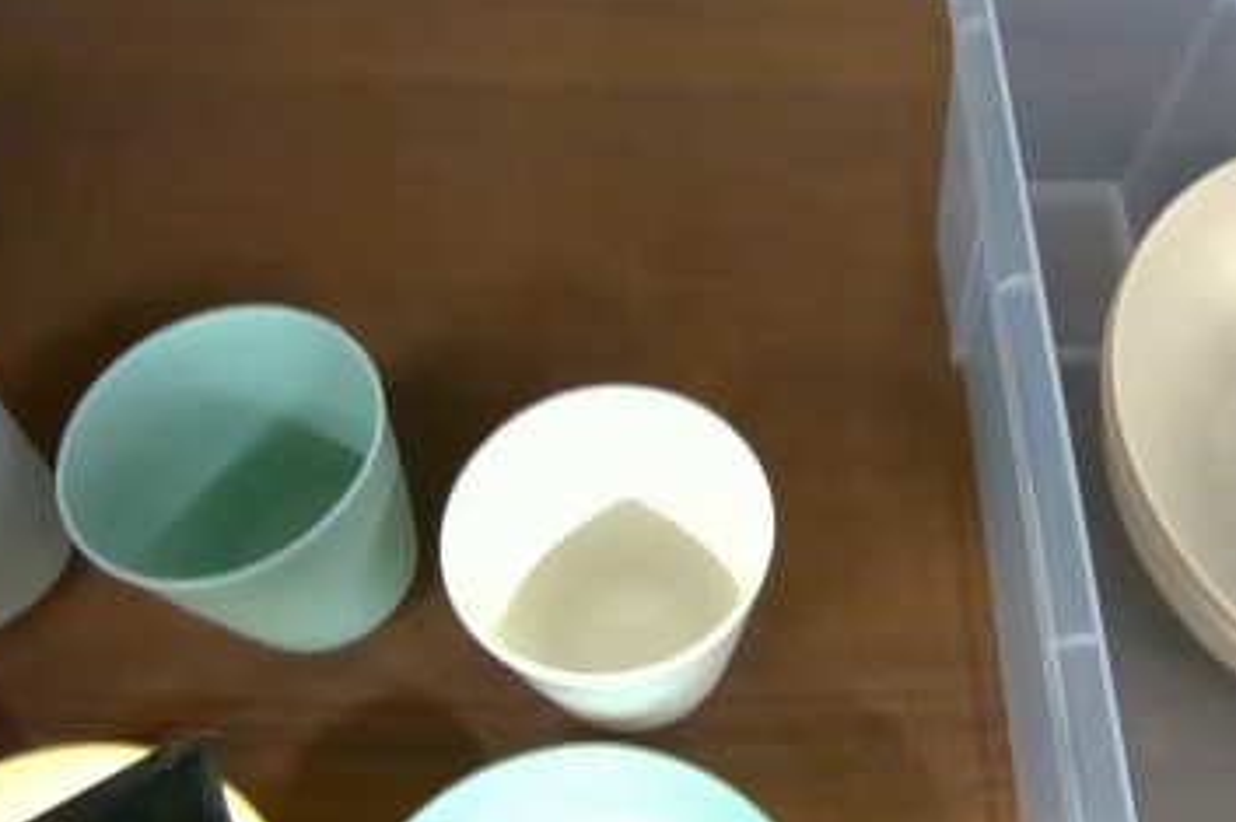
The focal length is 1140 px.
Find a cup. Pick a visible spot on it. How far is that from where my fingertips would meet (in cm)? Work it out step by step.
Where the fingertips would meet: pixel (779, 799), depth ≈ 9.5 cm
Cup: pixel (232, 484), depth ≈ 33.4 cm
Ahead = object depth - fingertip depth = 33.4 - 9.5 = 23.9 cm
Right of the fingertips ≈ -16.4 cm
Down from the fingertips ≈ -0.8 cm
Total distance = √(ahead² + right² + down²) = √(23.9² + (-16.4)² + (-0.8)²) = 29.0 cm
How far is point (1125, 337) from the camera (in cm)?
32.3
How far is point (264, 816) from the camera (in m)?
0.31
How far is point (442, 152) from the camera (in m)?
0.44
